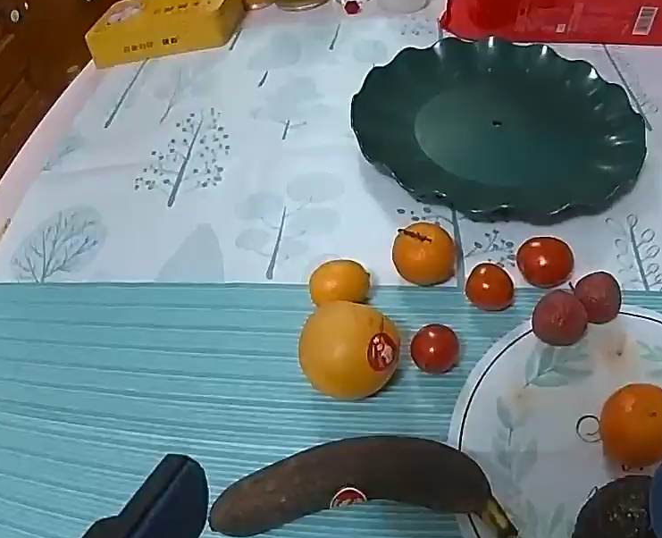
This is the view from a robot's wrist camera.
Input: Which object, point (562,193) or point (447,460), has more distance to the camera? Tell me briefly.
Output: The farther one is point (562,193).
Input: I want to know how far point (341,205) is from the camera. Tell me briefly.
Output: It's 40 centimeters away.
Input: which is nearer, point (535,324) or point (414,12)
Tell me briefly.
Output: Point (535,324) sits closer.
